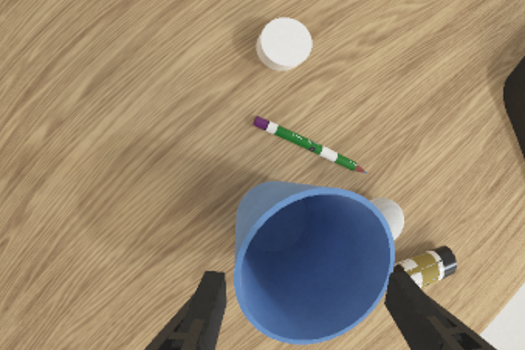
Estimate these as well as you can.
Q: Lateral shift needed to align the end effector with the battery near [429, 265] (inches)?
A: right: 5.4 inches
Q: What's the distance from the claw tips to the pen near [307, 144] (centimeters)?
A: 15.4 centimeters
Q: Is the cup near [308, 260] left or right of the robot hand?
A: right
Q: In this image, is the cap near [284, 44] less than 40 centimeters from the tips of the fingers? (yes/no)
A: yes
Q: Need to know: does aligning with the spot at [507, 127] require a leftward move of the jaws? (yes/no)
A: no
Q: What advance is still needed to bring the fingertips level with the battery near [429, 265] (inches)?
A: 6.0 inches
